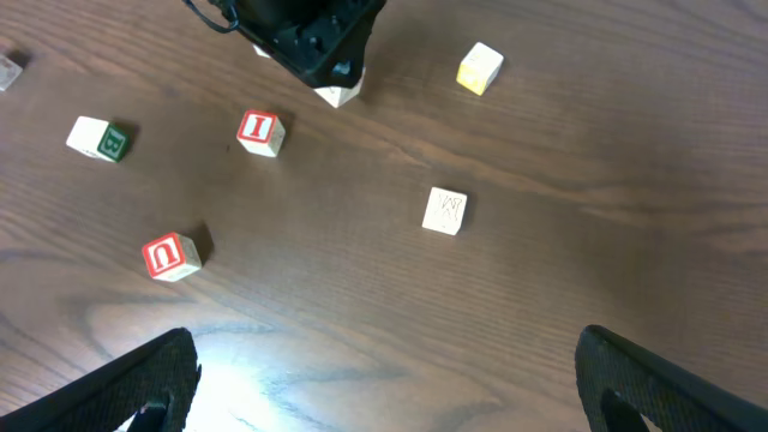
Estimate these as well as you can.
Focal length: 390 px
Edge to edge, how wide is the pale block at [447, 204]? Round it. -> The real width of the pale block at [447, 204] is roughly 3 centimeters.
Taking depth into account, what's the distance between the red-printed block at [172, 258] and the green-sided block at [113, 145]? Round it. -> From the red-printed block at [172, 258] to the green-sided block at [113, 145] it is 14 centimeters.
